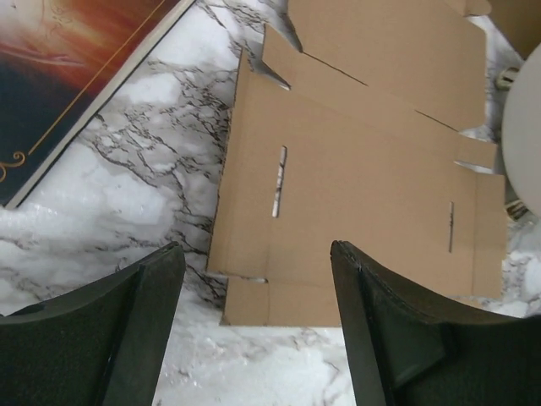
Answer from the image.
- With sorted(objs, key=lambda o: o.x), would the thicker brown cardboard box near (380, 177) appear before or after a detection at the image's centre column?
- After.
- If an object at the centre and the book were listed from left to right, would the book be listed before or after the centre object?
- Before.
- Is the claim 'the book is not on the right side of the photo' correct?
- Yes.
